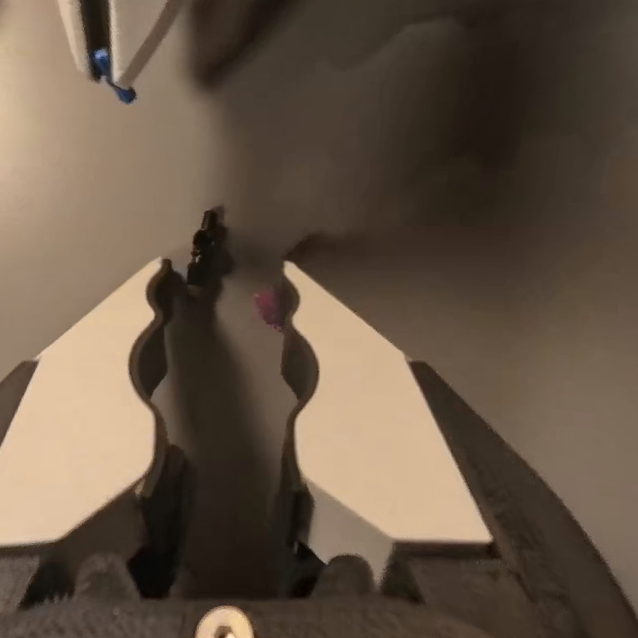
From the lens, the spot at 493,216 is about 18.3 centimeters away.
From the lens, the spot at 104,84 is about 15.4 centimeters away.
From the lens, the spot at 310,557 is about 14.3 centimeters away.
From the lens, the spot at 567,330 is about 18.1 centimeters away.
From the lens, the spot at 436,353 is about 16.7 centimeters away.
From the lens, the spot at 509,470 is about 8.1 centimeters away.
